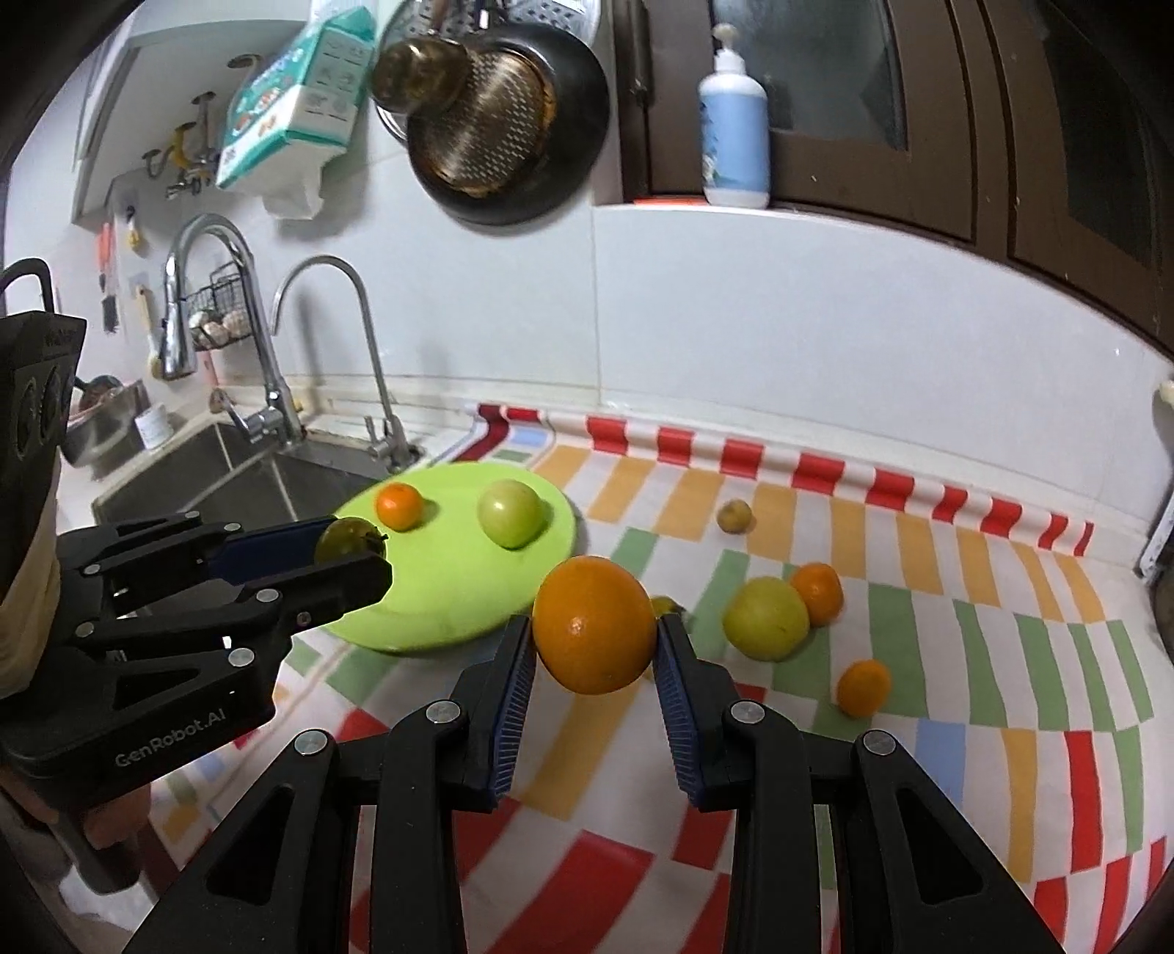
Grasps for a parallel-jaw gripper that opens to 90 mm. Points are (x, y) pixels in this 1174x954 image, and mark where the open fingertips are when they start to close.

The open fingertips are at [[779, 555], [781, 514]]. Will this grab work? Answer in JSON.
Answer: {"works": false, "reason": "misses"}

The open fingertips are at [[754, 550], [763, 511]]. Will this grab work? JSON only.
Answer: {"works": false, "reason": "slips"}

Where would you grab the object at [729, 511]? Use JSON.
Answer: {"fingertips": [[707, 520], [759, 529]]}

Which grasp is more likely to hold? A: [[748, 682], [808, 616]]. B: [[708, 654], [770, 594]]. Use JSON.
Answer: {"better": "B", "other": "blocked"}

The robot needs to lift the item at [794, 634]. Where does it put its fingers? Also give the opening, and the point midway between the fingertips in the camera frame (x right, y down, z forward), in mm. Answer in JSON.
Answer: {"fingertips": [[712, 614], [812, 651]], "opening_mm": 66, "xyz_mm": [100, 76, 249]}

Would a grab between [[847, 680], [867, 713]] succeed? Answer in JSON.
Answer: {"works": false, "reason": "too_narrow"}

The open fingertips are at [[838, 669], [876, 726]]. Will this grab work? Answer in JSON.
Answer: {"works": true}

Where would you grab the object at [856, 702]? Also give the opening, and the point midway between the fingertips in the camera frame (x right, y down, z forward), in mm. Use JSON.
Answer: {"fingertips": [[824, 673], [891, 721]], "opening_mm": 53, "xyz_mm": [151, 110, 209]}

